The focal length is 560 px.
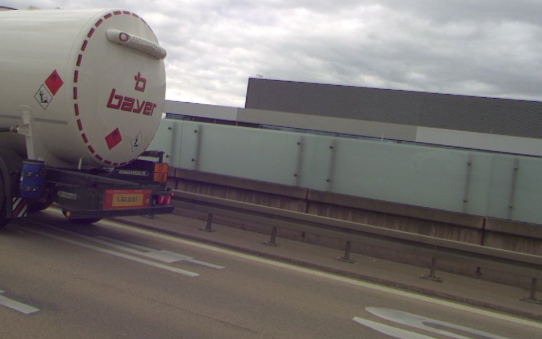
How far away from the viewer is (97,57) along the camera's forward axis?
272 inches

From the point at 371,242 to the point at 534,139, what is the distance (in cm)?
5577

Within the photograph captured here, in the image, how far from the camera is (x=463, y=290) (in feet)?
28.9

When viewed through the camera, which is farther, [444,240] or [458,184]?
[458,184]

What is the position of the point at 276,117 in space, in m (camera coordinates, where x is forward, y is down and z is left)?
(66.24, -5.83, -0.43)

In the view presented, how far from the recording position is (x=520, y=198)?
9.77m

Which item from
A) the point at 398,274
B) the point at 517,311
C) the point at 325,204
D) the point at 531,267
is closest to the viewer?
the point at 517,311

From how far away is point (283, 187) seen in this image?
36.5 ft

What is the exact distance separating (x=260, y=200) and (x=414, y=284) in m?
3.74

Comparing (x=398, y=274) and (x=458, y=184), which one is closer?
(x=398, y=274)

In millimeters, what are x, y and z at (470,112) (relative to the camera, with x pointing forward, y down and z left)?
(68443, -6391, -22380)

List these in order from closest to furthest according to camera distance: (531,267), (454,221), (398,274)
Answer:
1. (531,267)
2. (398,274)
3. (454,221)

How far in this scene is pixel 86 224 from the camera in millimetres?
9648

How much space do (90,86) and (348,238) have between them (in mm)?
4769

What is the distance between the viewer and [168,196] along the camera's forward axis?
8.09 m

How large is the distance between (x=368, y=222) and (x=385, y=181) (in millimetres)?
762

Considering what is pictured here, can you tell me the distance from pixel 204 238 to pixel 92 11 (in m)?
4.18

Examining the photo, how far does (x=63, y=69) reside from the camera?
712 cm

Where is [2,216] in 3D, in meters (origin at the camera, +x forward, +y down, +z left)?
(7.46, 0.64, 3.77)

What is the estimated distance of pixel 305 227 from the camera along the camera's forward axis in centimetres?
964

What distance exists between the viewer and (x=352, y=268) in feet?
30.1

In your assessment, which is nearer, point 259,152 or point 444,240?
point 444,240

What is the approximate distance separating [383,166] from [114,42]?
5.54 metres
